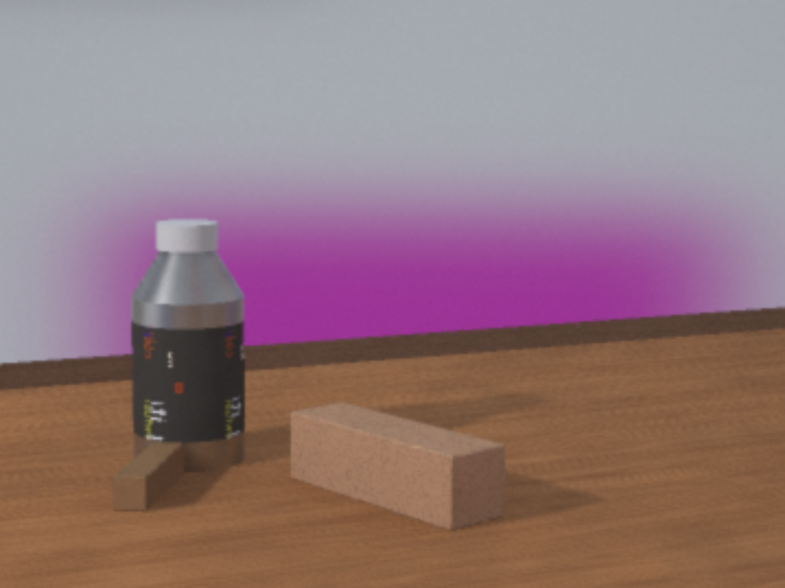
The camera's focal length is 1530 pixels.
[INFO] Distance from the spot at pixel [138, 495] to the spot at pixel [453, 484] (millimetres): 140 millimeters
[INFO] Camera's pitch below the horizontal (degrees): 9 deg
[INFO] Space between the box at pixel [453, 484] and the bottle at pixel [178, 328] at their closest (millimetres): 36 millimeters
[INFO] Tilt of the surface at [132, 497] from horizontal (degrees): 90 deg
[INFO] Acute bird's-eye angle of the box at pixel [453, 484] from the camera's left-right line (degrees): 47 deg
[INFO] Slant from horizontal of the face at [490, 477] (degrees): 90 deg
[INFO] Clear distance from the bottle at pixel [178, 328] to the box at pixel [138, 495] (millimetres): 5 millimeters
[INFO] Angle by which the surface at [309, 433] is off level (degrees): 90 deg
